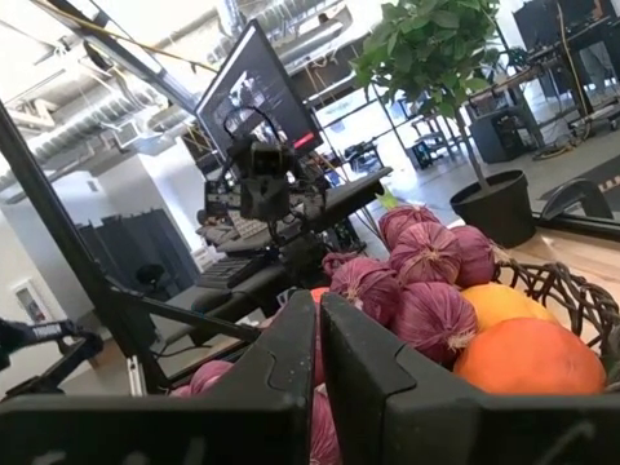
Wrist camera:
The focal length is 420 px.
the surface at (430, 275) camera depth	0.3 m
the surface at (581, 44) camera depth	4.1 m
the surface at (83, 155) camera depth	4.6 m
